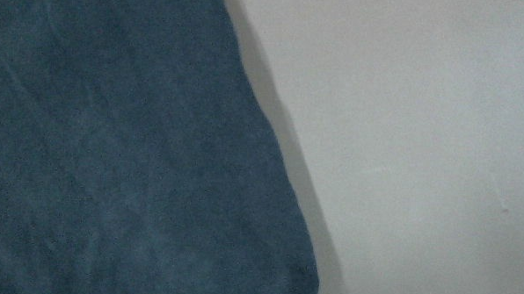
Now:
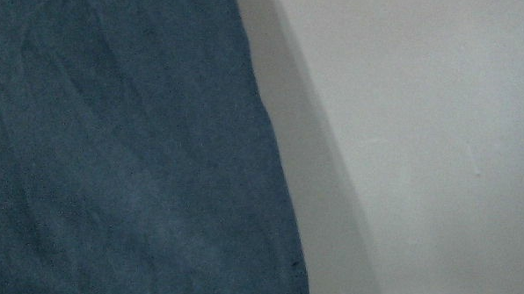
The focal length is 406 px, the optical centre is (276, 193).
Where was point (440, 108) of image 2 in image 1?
[457, 130]
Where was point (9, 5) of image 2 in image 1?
out of view
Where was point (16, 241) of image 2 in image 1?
out of view
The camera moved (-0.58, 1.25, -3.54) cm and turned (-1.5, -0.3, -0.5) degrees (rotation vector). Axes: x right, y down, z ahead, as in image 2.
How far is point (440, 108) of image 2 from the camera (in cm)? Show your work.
In image 1: (457, 130)
Lens distortion: small
Corrected for the turn = (457, 130) rotated by (1.5, 0.3, 0.5) degrees = (461, 121)
Shift in x = 461 - 440 = 21 px
Pixels from centre = 461 - 276 = 185 px
Depth = (focal length * move right - pixels from centre * move ahead) / shift = (406 * (-0.58) - 185 * (-3.54)) / 21 = (-235.48 - (-654.9)) / 21 = 419.42 / 21 = 20.0 cm
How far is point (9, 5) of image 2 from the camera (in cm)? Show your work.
In image 1: out of view, so can't triangulate
Depth by eye ≈ 19.9 cm
